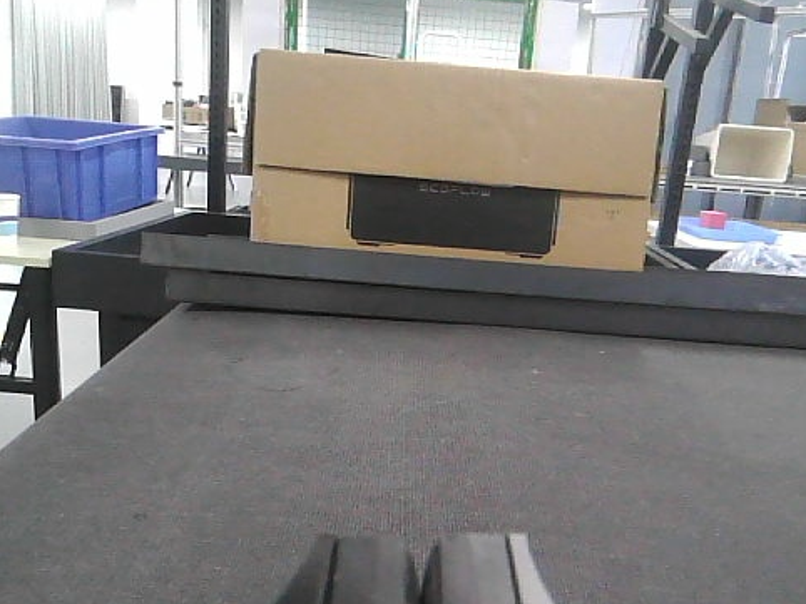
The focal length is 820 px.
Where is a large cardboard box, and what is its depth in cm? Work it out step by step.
Location: (388, 156)
Edges: (252, 145), (654, 176)
Size in the image = √((654 - 252)² + (176 - 145)²) = 403 px
Real size ≈ 44.9 cm
Depth = focal length · real size / size in the image = 820 · 44.9 / 403 = 91.4 cm
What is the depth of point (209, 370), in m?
0.73
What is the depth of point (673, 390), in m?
0.77
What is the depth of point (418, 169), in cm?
90.9
